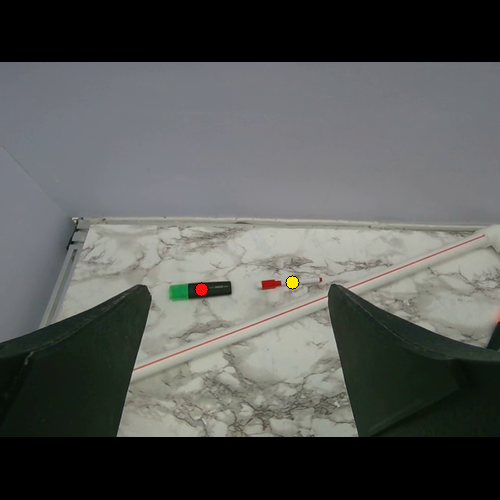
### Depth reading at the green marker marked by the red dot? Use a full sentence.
The picture puts the green marker marked by the red dot at a depth of 51.6 cm.

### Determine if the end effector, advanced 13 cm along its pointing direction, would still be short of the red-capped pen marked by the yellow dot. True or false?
True

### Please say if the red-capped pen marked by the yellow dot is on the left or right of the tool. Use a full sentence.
With respect to the fingers, the red-capped pen marked by the yellow dot is located on the right.

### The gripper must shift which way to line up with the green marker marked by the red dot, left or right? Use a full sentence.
Aligning the TCP with the green marker marked by the red dot requires a shift to the left.

